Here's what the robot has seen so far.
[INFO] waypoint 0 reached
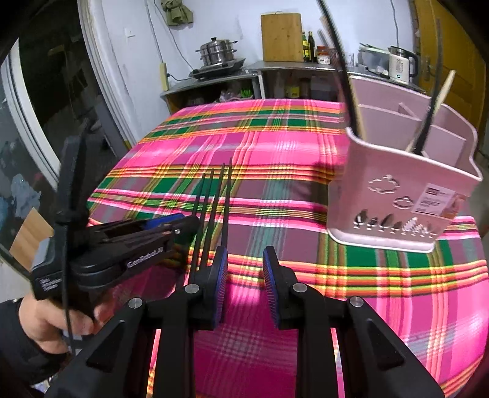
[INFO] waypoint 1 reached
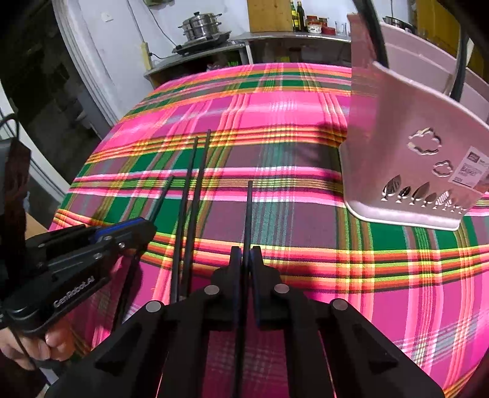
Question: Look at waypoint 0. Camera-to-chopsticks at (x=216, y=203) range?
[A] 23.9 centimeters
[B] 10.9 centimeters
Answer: [A] 23.9 centimeters

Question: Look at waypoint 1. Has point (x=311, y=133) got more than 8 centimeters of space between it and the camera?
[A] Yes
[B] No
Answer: [A] Yes

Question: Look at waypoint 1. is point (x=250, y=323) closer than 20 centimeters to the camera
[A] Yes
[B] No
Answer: [A] Yes

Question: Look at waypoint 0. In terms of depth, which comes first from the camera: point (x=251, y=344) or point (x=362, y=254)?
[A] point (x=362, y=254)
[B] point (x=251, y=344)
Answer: [B] point (x=251, y=344)

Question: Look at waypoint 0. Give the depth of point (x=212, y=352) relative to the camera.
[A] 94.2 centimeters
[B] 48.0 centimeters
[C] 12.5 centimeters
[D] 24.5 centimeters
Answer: [C] 12.5 centimeters

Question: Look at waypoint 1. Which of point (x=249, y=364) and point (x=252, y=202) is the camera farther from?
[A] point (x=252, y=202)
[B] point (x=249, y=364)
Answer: [A] point (x=252, y=202)

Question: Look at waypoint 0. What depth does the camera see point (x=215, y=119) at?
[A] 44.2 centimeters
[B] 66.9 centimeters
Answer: [A] 44.2 centimeters

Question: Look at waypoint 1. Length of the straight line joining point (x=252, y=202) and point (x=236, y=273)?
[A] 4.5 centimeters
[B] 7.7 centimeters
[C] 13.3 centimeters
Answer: [B] 7.7 centimeters

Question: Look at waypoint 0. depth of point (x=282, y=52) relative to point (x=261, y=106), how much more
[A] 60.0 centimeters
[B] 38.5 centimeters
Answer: [A] 60.0 centimeters

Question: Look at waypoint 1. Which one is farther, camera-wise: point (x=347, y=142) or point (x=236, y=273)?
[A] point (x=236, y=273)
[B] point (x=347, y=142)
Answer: [B] point (x=347, y=142)

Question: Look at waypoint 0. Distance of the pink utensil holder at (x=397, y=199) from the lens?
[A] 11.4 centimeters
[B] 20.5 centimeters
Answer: [A] 11.4 centimeters

